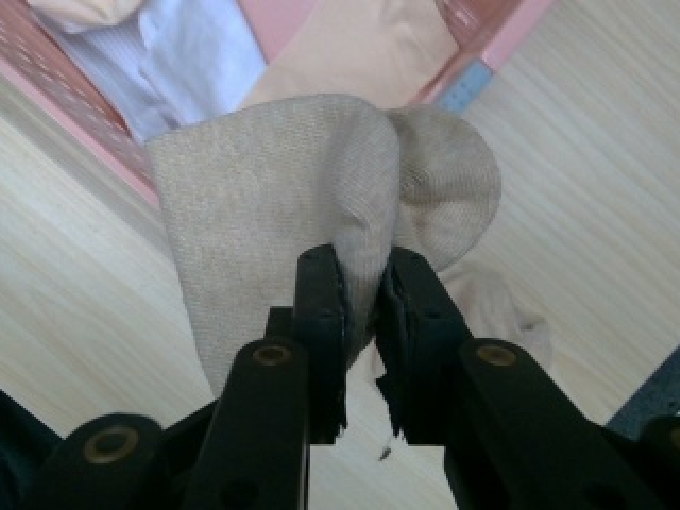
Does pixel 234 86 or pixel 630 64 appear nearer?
pixel 234 86

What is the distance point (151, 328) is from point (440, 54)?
0.809ft

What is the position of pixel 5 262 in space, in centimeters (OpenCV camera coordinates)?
(-21.5, 0.5, 28.4)

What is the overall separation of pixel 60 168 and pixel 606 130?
0.344 meters

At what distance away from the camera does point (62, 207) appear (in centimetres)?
28.3

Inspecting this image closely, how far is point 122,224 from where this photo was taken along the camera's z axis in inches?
11.26

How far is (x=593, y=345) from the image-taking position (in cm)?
30.8

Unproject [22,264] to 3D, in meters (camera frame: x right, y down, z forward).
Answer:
(-0.204, 0.006, 0.285)

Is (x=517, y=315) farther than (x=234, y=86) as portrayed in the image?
Yes

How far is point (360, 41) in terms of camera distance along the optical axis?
278mm

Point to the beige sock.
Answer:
(294, 200)

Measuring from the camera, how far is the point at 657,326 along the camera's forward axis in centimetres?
30.9

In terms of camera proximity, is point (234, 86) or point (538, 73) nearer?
point (234, 86)

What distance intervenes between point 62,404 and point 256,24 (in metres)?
0.273

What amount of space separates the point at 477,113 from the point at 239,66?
0.148 metres

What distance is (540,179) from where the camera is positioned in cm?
29.7

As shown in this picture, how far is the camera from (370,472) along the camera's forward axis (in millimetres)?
308

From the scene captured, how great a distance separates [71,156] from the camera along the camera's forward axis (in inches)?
11.04
